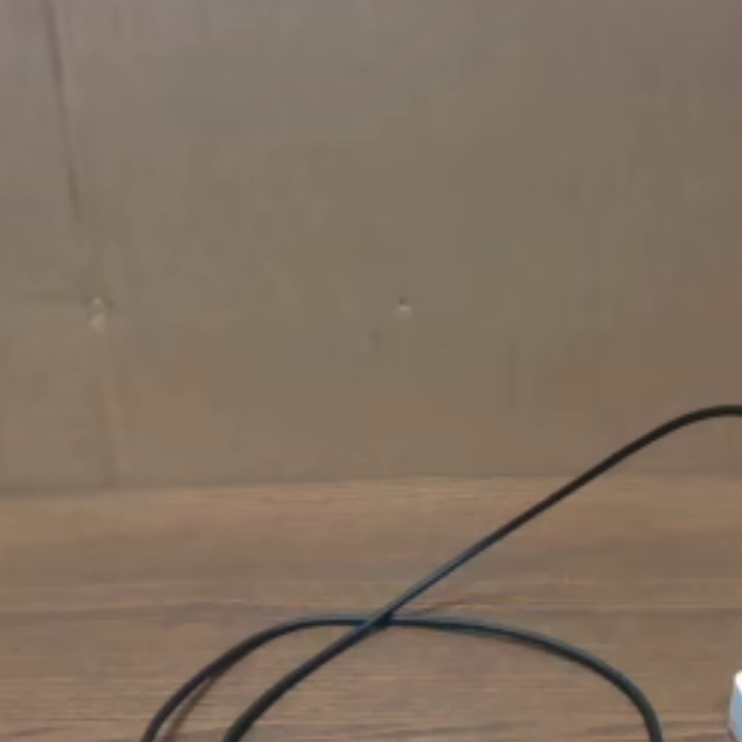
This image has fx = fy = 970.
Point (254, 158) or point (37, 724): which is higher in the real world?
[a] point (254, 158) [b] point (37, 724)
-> [a] point (254, 158)
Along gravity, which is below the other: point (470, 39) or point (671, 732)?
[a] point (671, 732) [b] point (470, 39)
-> [a] point (671, 732)
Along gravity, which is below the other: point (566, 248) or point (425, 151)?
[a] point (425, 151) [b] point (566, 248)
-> [b] point (566, 248)
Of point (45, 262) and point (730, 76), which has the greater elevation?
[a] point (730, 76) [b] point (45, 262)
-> [a] point (730, 76)
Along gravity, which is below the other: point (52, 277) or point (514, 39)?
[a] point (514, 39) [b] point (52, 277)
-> [b] point (52, 277)
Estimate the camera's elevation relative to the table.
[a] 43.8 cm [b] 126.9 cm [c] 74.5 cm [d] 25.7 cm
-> [d] 25.7 cm
